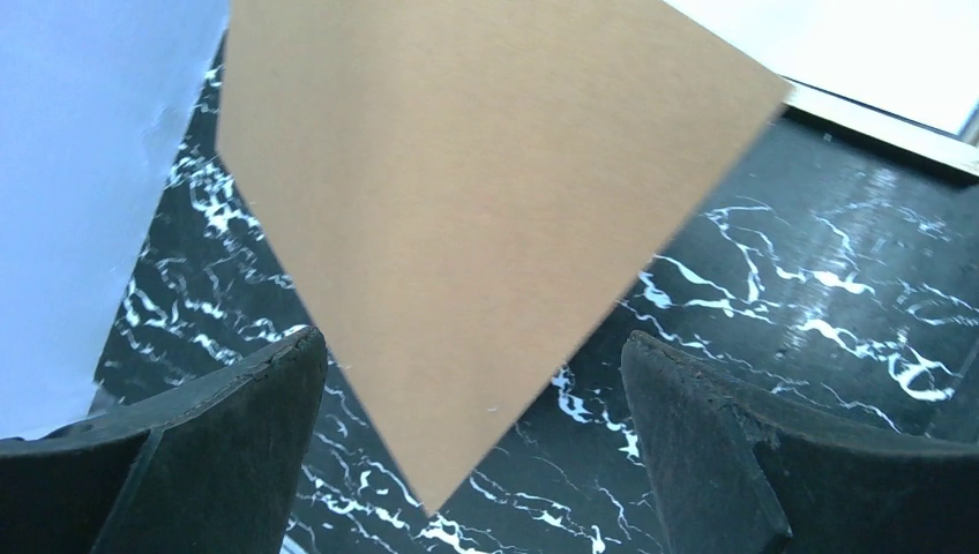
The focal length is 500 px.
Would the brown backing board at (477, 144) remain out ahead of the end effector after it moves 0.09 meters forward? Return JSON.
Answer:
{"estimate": true}
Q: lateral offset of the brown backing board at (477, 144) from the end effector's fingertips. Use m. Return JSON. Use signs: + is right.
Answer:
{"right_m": 0.001}
